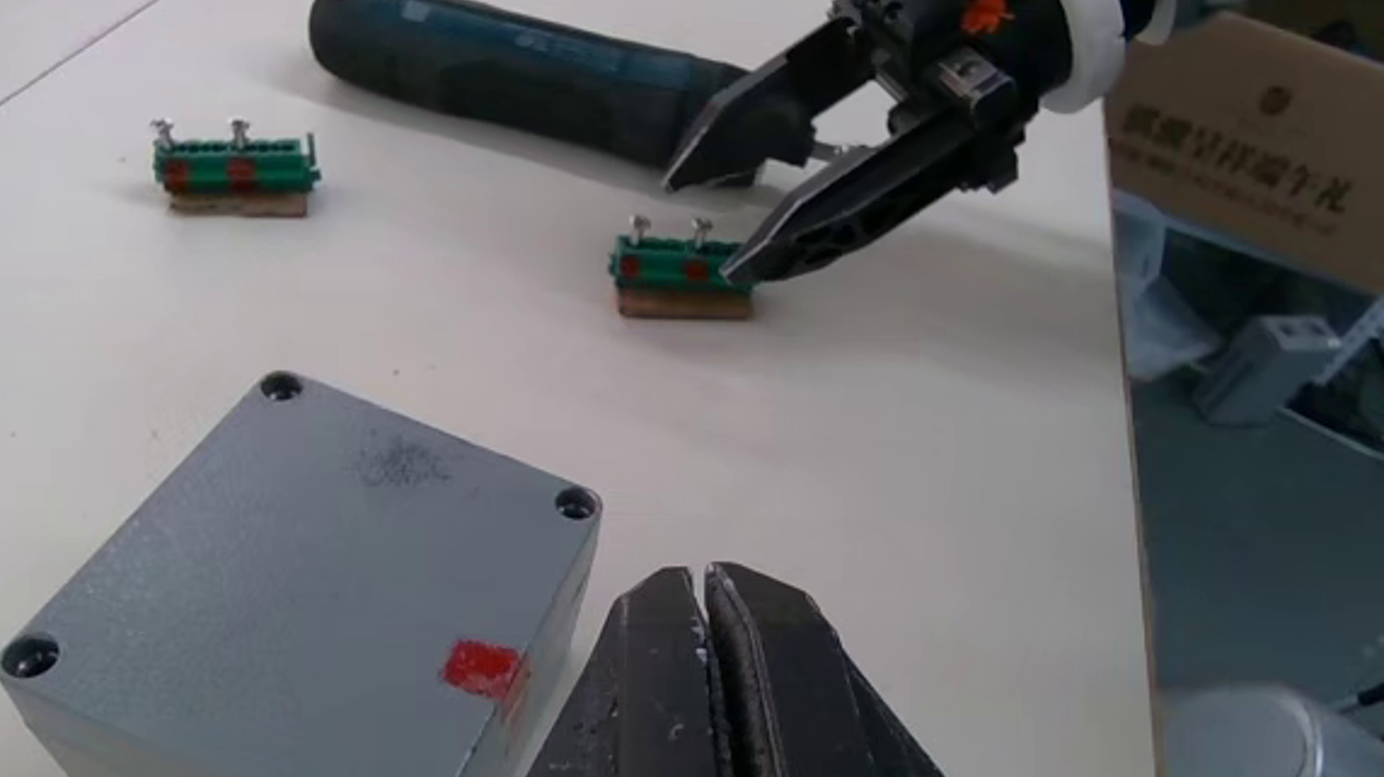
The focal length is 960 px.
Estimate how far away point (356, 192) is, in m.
0.317
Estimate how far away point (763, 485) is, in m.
0.266
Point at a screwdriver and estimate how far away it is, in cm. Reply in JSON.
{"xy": [424, 49], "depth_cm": 32.8}
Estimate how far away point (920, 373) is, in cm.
30.4
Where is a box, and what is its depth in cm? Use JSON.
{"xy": [1273, 160], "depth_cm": 120.4}
